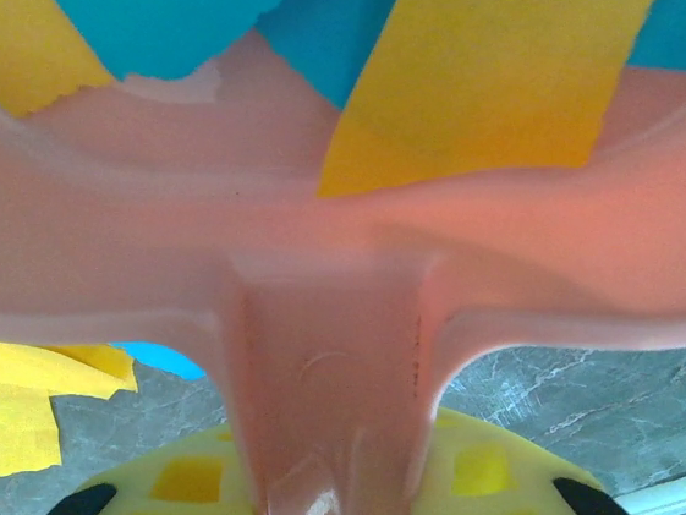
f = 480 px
<question>Ranking the handle at pixel (x=328, y=394) and the point at (x=204, y=415) by distance from the camera, which comes out farther?
a. the handle at pixel (x=328, y=394)
b. the point at (x=204, y=415)</question>
<answer>b.</answer>
<question>i need the depth for the point at (x=76, y=406)
a. 302 mm
b. 152 mm</question>
<answer>b.</answer>
<question>Is the point at (x=61, y=237) nearer to the point the photo was taken from than the point at (x=664, y=459)?
a. Yes
b. No</question>
<answer>a.</answer>
